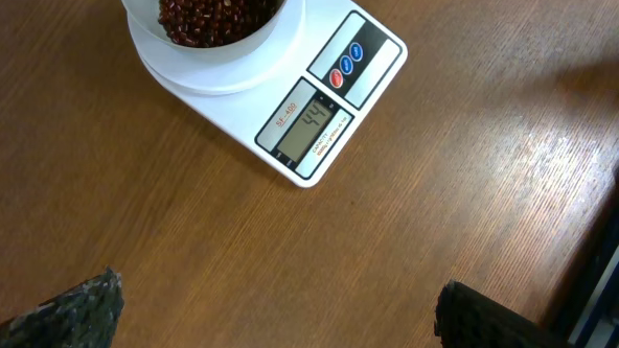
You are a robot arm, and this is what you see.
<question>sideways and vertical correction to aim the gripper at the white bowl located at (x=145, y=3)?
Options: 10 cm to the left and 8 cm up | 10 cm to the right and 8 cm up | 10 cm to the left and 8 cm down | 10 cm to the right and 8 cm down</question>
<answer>10 cm to the left and 8 cm up</answer>
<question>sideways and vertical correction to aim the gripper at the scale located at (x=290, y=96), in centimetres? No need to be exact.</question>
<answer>0 cm to the right and 1 cm up</answer>
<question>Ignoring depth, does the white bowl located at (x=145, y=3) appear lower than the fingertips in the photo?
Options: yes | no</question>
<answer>no</answer>
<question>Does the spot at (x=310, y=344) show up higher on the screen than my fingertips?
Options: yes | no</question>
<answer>no</answer>
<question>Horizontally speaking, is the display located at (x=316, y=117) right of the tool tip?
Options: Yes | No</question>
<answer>Yes</answer>
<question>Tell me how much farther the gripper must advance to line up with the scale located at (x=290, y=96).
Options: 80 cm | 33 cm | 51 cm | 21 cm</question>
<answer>21 cm</answer>
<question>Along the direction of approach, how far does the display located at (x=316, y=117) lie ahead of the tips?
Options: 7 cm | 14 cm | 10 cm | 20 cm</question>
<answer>20 cm</answer>
